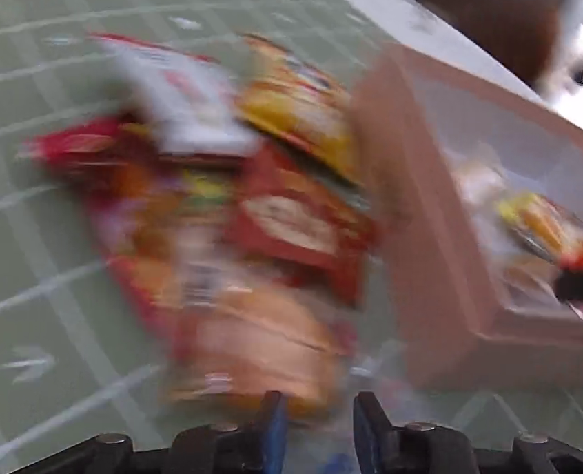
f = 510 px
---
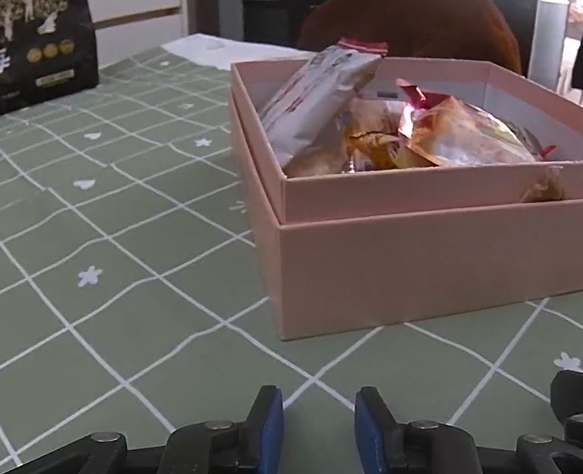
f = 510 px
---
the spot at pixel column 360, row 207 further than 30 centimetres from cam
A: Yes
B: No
B
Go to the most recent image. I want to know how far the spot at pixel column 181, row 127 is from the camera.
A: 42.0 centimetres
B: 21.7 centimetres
A
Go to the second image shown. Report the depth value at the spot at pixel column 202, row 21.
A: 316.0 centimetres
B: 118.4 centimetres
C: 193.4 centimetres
A
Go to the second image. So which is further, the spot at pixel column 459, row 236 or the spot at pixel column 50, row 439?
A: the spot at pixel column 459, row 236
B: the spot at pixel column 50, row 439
A
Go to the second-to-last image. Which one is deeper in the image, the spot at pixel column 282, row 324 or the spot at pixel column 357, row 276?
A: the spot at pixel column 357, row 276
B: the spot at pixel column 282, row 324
A
